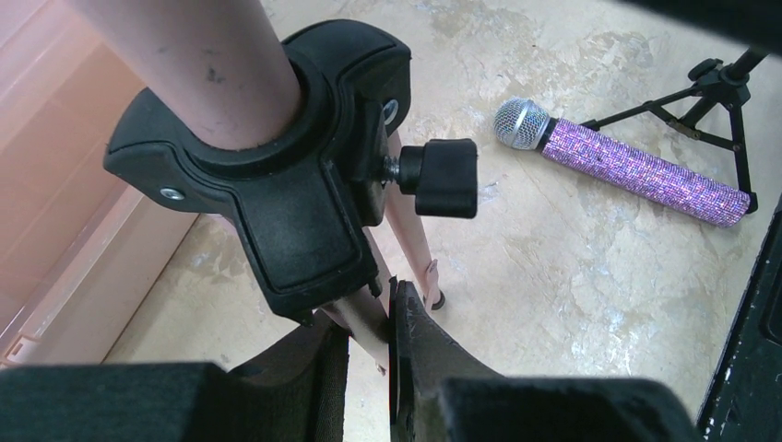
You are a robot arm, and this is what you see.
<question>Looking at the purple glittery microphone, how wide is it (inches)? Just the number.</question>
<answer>1.5</answer>
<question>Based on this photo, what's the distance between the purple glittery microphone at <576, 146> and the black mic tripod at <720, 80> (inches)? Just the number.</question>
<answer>4.9</answer>
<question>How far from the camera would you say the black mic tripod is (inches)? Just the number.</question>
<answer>13.3</answer>
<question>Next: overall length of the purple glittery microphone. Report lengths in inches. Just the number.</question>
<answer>9.4</answer>
